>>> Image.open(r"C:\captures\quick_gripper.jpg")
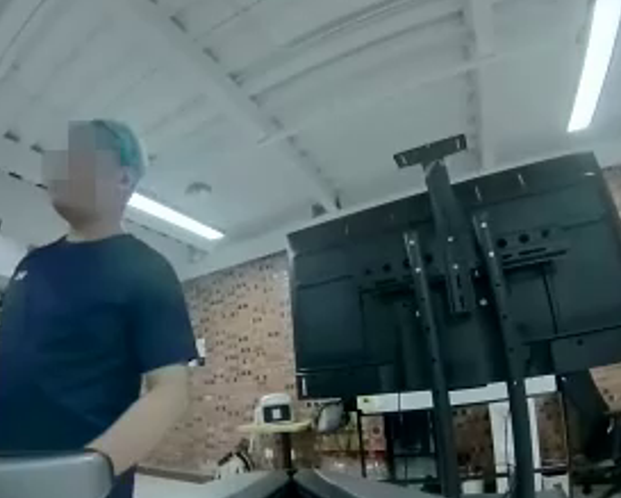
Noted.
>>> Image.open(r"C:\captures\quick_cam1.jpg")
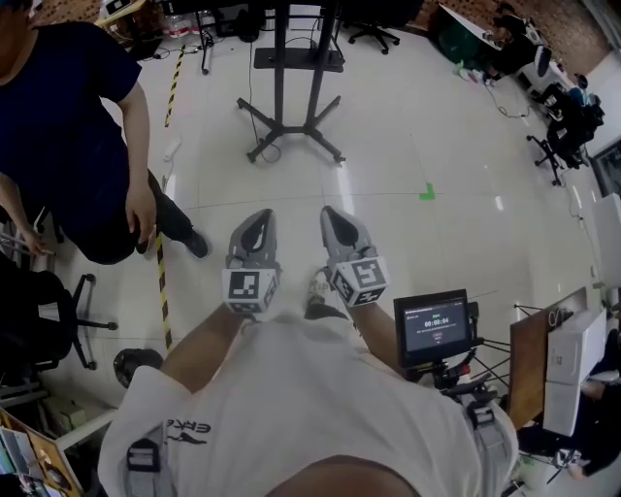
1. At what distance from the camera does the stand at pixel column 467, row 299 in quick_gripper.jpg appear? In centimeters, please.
94
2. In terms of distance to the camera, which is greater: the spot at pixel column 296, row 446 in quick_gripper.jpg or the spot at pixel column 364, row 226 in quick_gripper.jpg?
spot at pixel column 296, row 446 in quick_gripper.jpg
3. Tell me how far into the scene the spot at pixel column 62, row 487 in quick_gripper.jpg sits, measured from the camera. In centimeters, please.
10
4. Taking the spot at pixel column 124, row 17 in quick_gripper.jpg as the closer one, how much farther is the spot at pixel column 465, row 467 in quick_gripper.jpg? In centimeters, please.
76
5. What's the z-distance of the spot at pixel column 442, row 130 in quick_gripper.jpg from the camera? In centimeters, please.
271
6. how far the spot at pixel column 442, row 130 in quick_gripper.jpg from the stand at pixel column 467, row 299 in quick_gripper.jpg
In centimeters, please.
218
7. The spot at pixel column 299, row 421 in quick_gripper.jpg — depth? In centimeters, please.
252
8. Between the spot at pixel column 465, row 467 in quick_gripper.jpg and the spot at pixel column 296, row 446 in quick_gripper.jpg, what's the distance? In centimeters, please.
147
